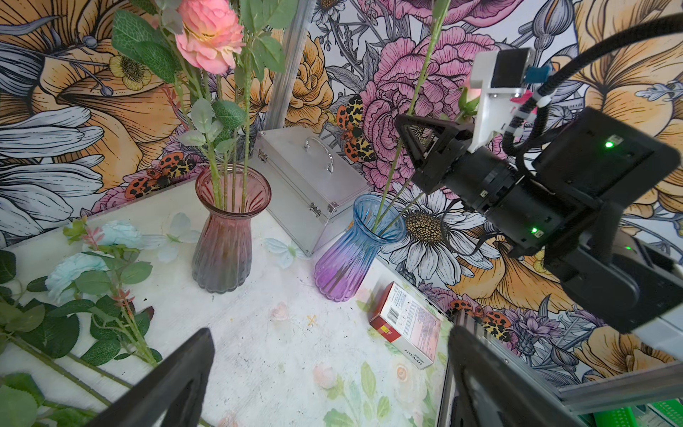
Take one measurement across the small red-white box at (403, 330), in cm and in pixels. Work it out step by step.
Physical size ~ 11.1 cm
Opposite edges: (392, 344), (424, 307)
Size in the image = sqrt((424 - 392)**2 + (344 - 307)**2) = 49 px
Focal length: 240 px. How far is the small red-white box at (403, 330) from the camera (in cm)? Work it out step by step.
Distance = focal length * physical size / size in the image = 240 * 11.1 / 49 = 54.4 cm
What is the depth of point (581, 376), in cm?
56.7
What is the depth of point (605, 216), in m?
0.201
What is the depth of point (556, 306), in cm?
53.9
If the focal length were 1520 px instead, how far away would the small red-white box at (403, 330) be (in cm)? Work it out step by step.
Distance = focal length * physical size / size in the image = 1520 * 11.1 / 49 = 344.3 cm
